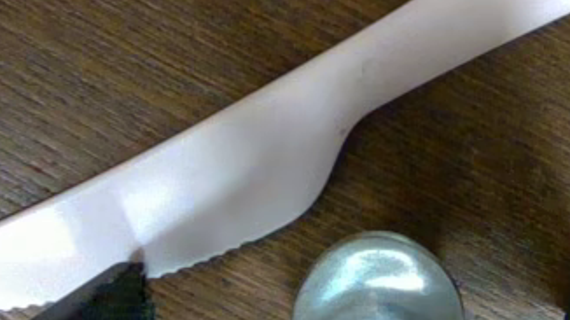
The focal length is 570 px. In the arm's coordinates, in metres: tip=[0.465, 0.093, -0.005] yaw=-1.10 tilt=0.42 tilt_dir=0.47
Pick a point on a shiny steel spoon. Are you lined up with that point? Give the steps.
Shiny steel spoon: pixel (380, 308)
Spot straight below the gripper: (359, 291)
Gap right in the image ≈ 0.004 m
Gap up in the image ≈ -0.002 m
Image right, in the arm's axes = (cos(yaw), sin(yaw)) = (cos(-1.10), sin(-1.10)) = (0.454, -0.891)
Image up, in the arm's axes = (-sin(yaw), cos(yaw)) = (0.891, 0.454)
Move = gap right · image right + gap up · image up = 0.004 · (0.454, -0.891) + (-0.002) · (0.891, 0.454) = (0.000, -0.004) m
Goal = tip + move = (0.465, 0.093) + (0.000, -0.004) = (0.465, 0.089) m
Distance to move = √(0.000² + (-0.004)²) = 0.004 m
Lined up (within 0.02 m)? 0.004 < 0.02, so yes
